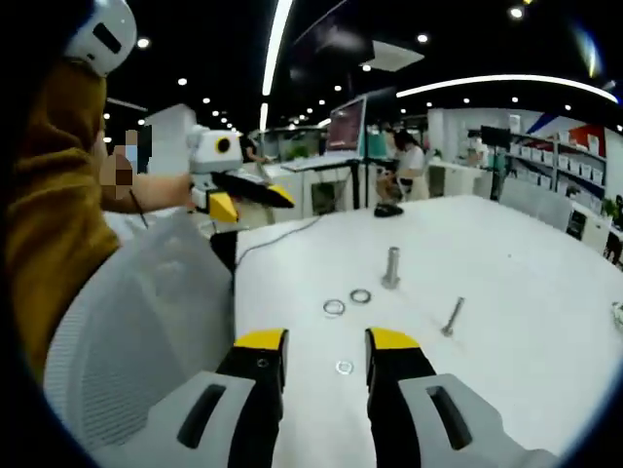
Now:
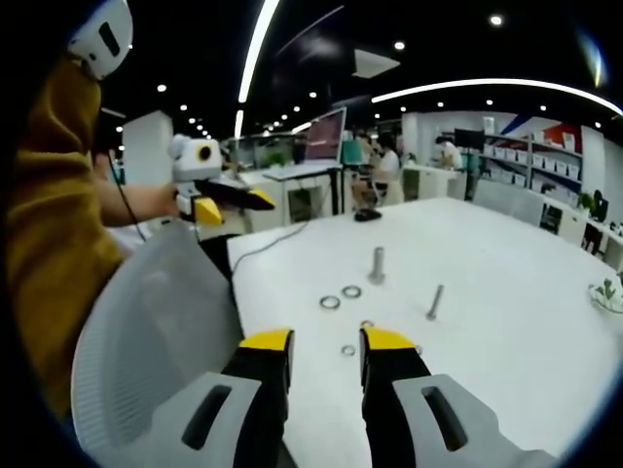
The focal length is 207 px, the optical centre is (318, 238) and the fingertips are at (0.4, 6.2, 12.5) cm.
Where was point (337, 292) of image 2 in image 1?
[344, 296]
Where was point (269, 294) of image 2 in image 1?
[274, 292]
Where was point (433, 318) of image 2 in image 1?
[450, 333]
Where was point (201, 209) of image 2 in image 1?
[216, 204]
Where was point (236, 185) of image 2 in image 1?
[254, 179]
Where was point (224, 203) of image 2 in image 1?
[241, 197]
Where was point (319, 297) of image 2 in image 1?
[324, 300]
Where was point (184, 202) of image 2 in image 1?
[199, 195]
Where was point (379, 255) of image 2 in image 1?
[393, 256]
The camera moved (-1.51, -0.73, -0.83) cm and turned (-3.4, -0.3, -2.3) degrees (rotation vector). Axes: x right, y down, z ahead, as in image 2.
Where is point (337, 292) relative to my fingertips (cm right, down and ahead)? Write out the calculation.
In image 1: (344, 296)
Lens distortion: small
With the camera's turn undone = (344, 296) rotated by (3.4, 0.3, 2.3) degrees = (343, 284)
Parallax in y = 284 - 292 = -8 px, too small to triangulate
Depth by eye ≈ 35.4 cm
Right of the camera ≈ 3.3 cm
Down from the camera ≈ 9.6 cm
Offset = (right, down, depth) - fingertips = (3.3, 9.6, 35.4) - (0.4, 6.2, 12.5) = (2.9, 3.4, 22.9) cm
Would closing now pinch that exact spot? no
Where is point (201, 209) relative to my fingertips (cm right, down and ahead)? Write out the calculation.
In image 1: (216, 204)
Lens distortion: too large to triangulate
Depth by eye ≈ 20.9 cm
Right of the camera ≈ -13.4 cm
Down from the camera ≈ -3.3 cm
Offset = (right, down, depth) - fingertips = (-13.4, -3.3, 20.9) - (0.4, 6.2, 12.5) = (-13.8, -9.5, 8.4) cm
Would closing now pinch that exact spot? no
